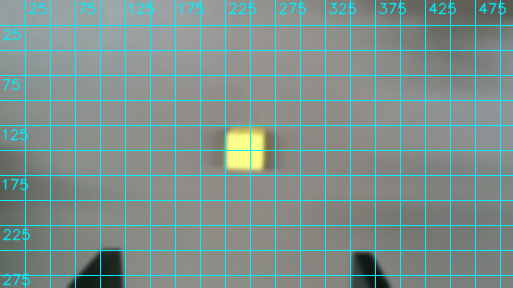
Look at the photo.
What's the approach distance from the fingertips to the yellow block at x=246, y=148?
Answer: 0.354 meters.
